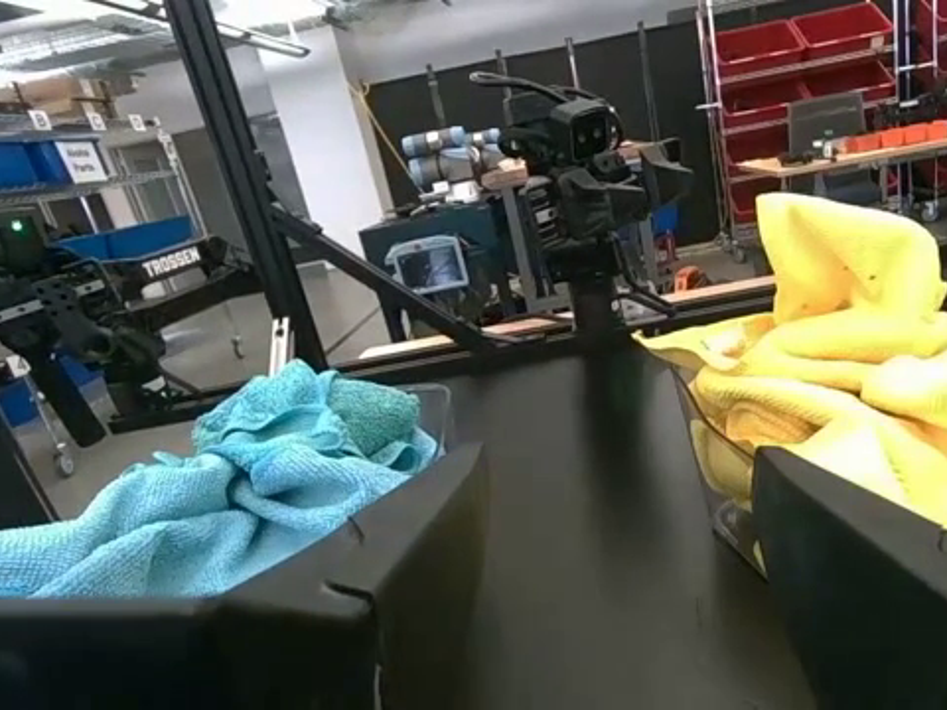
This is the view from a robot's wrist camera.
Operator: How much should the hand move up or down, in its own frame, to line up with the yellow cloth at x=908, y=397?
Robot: In the gripper's frame, the vertical correction needed to align with the yellow cloth at x=908, y=397 is 0.055 m down.
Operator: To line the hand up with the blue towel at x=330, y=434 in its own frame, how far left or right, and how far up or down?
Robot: To center the blue towel at x=330, y=434 on the tool axis, the gripper moves 0.143 m left and 0.108 m down.
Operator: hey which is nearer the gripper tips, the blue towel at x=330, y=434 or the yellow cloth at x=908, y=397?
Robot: Of the blue towel at x=330, y=434 and the yellow cloth at x=908, y=397, the one closer to the gripper's fingertips is the yellow cloth.
